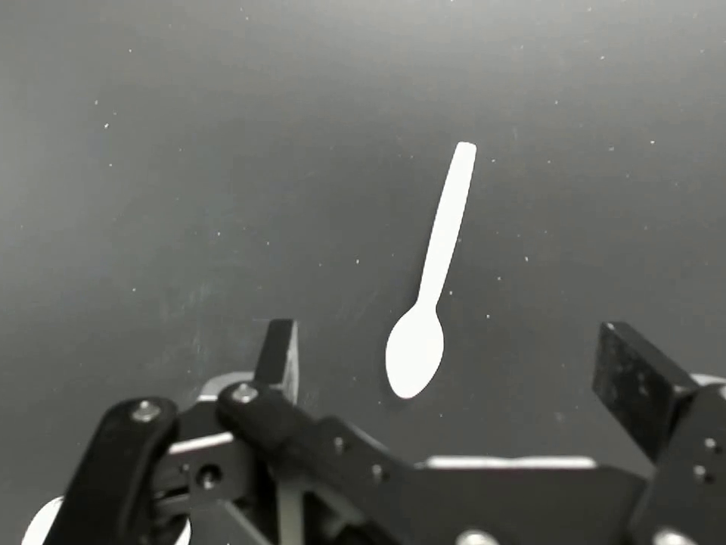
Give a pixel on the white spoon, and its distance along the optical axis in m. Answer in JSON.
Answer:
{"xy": [433, 276], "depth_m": 0.316}

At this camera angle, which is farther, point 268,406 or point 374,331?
point 374,331

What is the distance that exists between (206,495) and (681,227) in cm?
28.5

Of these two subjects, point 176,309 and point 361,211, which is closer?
point 361,211

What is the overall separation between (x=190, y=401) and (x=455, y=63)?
255 millimetres

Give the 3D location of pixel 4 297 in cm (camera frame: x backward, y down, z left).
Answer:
(-33.9, 1.5, 22.3)

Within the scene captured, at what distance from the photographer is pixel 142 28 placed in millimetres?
290

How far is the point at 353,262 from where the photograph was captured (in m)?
0.32

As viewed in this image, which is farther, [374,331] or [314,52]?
[374,331]

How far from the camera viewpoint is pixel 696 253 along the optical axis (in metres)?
0.31

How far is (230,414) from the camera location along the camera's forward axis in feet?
0.36

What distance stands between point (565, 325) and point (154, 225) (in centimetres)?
24.4

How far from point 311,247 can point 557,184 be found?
0.455 feet

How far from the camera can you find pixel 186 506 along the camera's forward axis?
114 millimetres

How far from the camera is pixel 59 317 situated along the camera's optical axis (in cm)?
34.1

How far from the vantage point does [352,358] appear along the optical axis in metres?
0.34

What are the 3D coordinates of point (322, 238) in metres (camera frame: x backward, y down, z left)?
(-0.316, -0.019, 0.023)

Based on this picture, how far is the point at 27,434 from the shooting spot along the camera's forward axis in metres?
0.37
